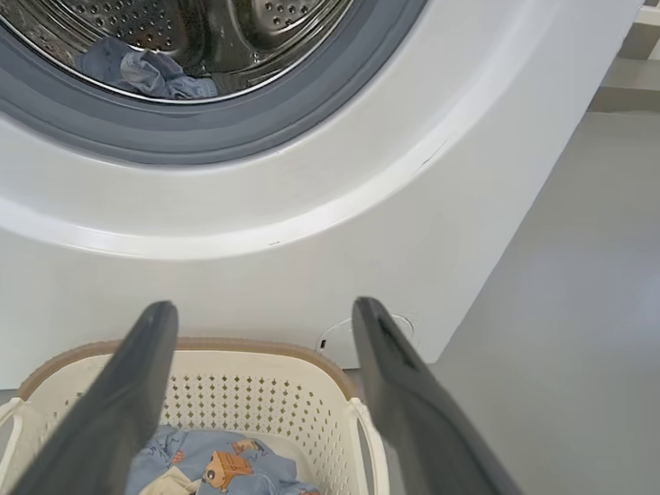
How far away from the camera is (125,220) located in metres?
0.330

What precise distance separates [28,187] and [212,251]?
0.143m

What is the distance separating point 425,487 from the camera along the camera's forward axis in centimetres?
6.7

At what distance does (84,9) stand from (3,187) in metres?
0.352

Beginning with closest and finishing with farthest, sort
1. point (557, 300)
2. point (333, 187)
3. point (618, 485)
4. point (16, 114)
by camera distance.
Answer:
point (16, 114) < point (333, 187) < point (618, 485) < point (557, 300)

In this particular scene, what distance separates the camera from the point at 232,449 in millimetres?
418

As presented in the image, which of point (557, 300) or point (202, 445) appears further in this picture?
point (557, 300)

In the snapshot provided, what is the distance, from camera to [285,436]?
46.5 cm

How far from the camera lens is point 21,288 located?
0.336 m

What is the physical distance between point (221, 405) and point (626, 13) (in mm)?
444

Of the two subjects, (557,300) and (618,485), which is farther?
(557,300)

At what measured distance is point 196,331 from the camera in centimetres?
42.2

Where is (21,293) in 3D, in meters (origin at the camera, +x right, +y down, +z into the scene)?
(-0.256, 0.039, 0.339)

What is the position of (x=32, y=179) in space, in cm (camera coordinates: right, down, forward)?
(-21.2, -4.8, 29.0)

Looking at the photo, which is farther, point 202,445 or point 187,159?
point 202,445

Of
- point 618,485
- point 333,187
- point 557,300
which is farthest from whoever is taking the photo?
point 557,300

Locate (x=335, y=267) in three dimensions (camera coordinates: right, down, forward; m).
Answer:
(0.004, 0.018, 0.394)

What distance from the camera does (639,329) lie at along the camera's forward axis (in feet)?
2.199

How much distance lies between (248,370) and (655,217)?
852mm

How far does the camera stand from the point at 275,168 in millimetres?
329

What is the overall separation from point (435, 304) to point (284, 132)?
0.830ft

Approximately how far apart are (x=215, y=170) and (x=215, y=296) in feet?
0.403

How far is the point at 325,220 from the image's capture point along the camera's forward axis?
35.5 centimetres
